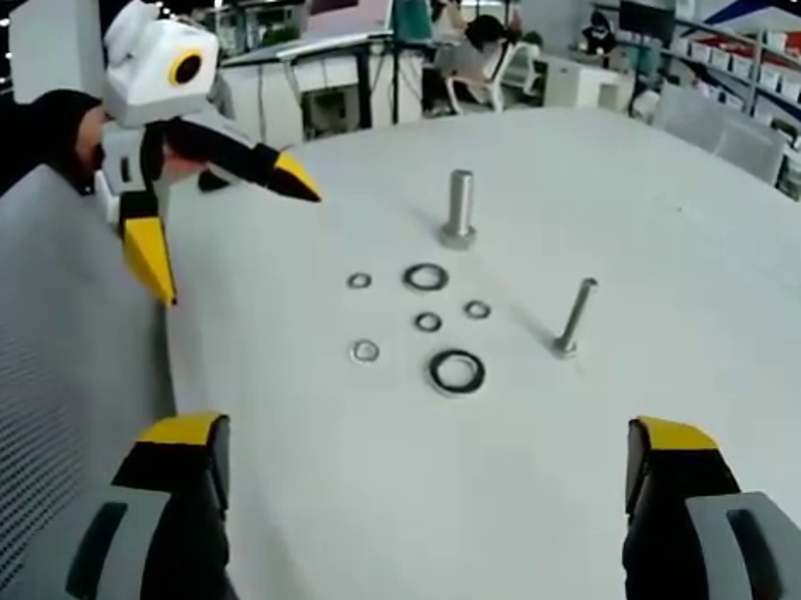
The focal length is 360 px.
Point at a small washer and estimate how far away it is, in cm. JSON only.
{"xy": [438, 275], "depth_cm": 28.7}
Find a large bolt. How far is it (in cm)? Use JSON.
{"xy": [457, 232], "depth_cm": 31.7}
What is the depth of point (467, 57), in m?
2.102
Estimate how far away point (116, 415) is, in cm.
16.9
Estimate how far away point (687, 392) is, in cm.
18.3
